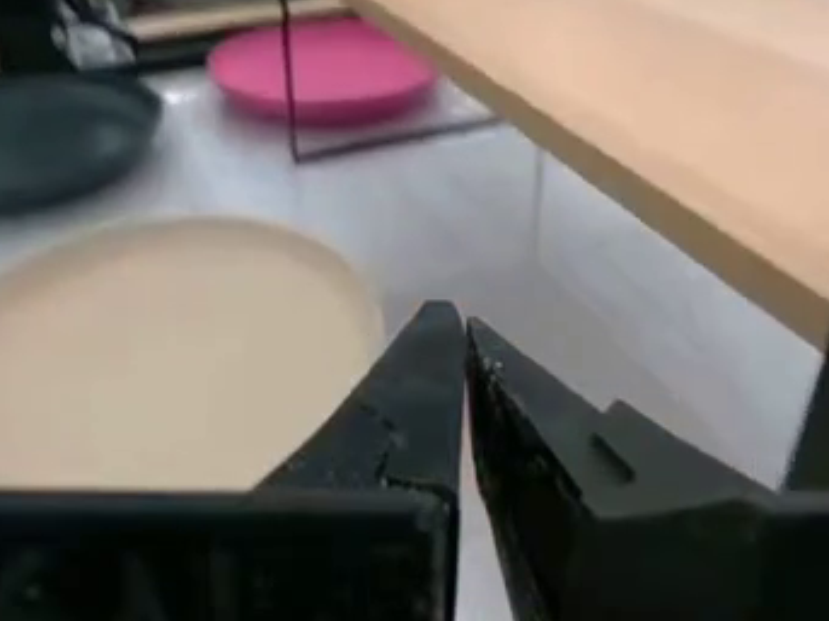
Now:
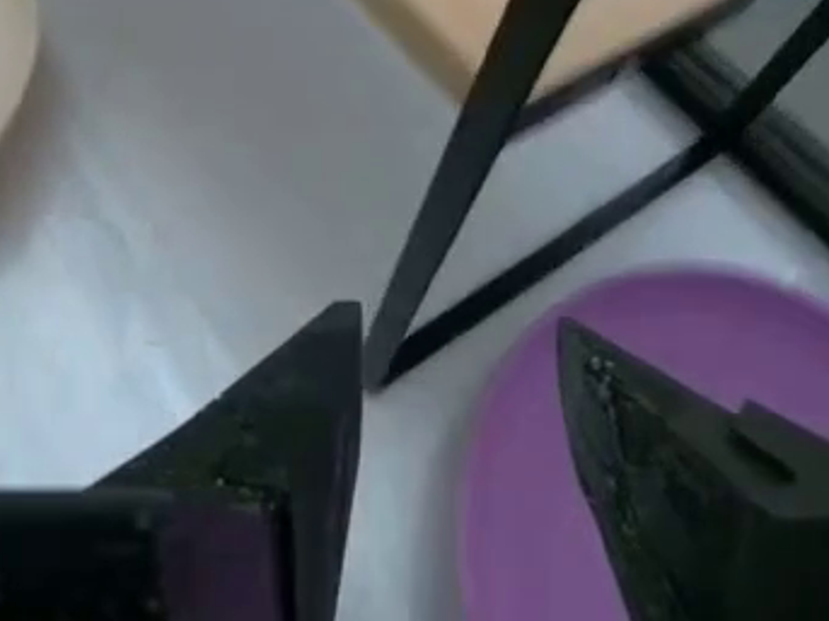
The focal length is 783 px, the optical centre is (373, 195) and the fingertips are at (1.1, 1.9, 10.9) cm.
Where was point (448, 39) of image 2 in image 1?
[806, 283]
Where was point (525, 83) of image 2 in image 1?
out of view
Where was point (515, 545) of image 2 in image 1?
out of view
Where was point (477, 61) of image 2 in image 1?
out of view
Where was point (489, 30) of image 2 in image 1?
out of view
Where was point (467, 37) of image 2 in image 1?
[824, 280]
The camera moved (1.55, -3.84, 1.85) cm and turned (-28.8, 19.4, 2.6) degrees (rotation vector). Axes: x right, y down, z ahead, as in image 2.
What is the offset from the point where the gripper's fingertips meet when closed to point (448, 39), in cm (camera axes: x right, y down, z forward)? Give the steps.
Same point in image 1: (806, 283)
Lens distortion: small
Corrected for the turn = (806, 283) rotated by (28.8, -19.4, -2.6) degrees = (514, -131)
Disparity in y = -131 − 39 = -170 px
Pixels from centre = -131 − 195 = -326 px
Depth = (focal length × move down − pixels from centre × move ahead) ÷ disparity = (783 × (-3.84) − (-326) × 1.85) ÷ (-170) = (-3006.72 − (-603.1)) ÷ (-170) = -2403.62 ÷ (-170) = 14.1 cm
Right of the camera = (x − centre x) × depth ÷ focal length = (448 − 373) × 14.1 ÷ 783 = 1.4 cm
Down from the camera = (y − centre y) × depth ÷ focal length = (39 − 195) × 14.1 ÷ 783 = -2.8 cm
From the fingertips = (right, down, depth) − fingertips = (1.4, -2.8, 14.1) − (1.1, 1.9, 10.9) = (0.3, -4.7, 3.2) cm
Between the fingers? no
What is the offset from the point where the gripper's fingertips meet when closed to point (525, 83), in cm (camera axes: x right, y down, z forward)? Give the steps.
Same point in image 1: out of view, so can't triangulate
Estimated depth ≈ 12.8 cm
Right of the camera = (x − centre x) × depth ÷ focal length = (525 − 373) × 12.8 ÷ 783 = 2.5 cm
Down from the camera = (y − centre y) × depth ÷ focal length = (83 − 195) × 12.8 ÷ 783 = -1.8 cm
From the fingertips = (right, down, depth) − fingertips = (2.5, -1.8, 12.8) − (1.1, 1.9, 10.9) = (1.4, -3.7, 1.9) cm
Between the fingers? no
